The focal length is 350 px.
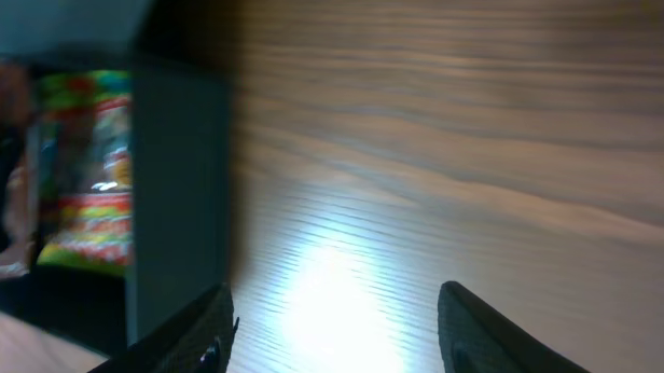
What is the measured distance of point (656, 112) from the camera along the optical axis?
0.164 meters

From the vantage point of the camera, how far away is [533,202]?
0.188m

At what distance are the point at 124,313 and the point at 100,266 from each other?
2.31 inches

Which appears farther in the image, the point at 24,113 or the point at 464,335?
the point at 24,113

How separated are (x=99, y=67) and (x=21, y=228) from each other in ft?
0.421

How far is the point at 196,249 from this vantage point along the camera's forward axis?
0.775 feet

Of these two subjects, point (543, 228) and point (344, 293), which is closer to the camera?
point (543, 228)

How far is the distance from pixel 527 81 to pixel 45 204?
1.114 ft

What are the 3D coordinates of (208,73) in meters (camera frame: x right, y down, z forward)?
(-0.081, -0.074, 0.227)

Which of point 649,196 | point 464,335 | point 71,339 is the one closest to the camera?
point 464,335

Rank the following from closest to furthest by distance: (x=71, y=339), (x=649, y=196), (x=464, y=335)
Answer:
(x=464, y=335)
(x=649, y=196)
(x=71, y=339)

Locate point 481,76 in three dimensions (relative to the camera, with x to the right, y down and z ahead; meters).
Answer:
(0.081, -0.060, 0.188)

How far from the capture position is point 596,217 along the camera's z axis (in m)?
0.178

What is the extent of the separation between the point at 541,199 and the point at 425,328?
103 millimetres

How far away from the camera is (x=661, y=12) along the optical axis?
15.8cm

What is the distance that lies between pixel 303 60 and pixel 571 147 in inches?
6.32

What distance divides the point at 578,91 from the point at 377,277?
152 mm

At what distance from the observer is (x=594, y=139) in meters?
0.174

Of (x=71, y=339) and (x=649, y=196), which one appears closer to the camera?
(x=649, y=196)

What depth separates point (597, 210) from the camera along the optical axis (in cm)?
17.8

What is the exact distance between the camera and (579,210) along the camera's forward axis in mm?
181

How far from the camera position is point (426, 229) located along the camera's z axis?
0.211 metres

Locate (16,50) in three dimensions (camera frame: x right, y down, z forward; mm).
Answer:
(-186, -81, 203)
